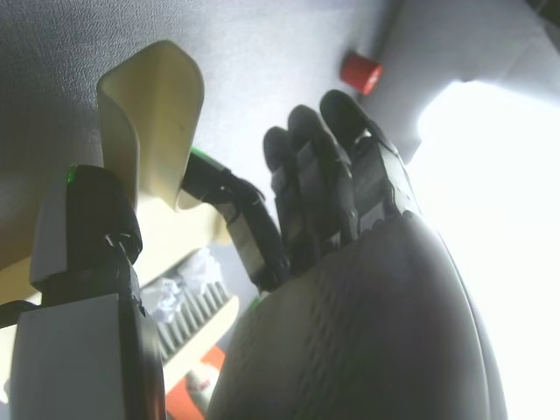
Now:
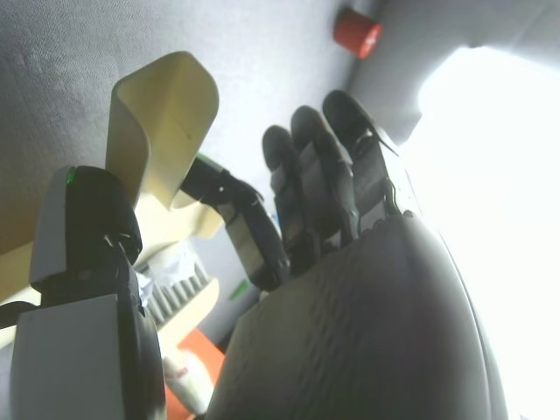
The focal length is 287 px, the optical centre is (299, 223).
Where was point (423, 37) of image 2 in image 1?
[420, 73]
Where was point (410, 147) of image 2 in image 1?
[413, 169]
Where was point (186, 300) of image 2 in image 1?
[210, 316]
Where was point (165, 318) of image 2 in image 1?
[191, 333]
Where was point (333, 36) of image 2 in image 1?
[340, 76]
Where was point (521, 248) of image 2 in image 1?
[523, 261]
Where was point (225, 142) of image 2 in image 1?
[247, 172]
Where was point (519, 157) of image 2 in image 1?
[514, 177]
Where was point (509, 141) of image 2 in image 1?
[504, 162]
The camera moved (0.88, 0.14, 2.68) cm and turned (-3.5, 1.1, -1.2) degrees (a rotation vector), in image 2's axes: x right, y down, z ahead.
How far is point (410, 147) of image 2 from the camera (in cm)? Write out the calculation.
Same point in image 1: (413, 169)
Lens distortion: small
Without the rotation = (413, 169) rotated by (3.5, -1.1, 1.2) degrees = (409, 153)
Shift in y = 153 - 147 = 6 px, too small to triangulate
Estimated depth ~ 37.2 cm
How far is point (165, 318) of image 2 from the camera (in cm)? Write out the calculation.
Same point in image 1: (191, 333)
Lens distortion: small
Without the rotation = (191, 333) rotated by (3.5, -1.1, 1.2) degrees = (185, 312)
Shift in x = 185 - 165 = 20 px
Pixels from centre = 185 - 299 = -114 px
Depth = (focal length * move right - pixels from centre * move ahead) / shift = (287 * 0.88 - (-114) * 2.68) / 20 = (252.56 - (-305.52)) / 20 = 558.08 / 20 = 27.9 cm
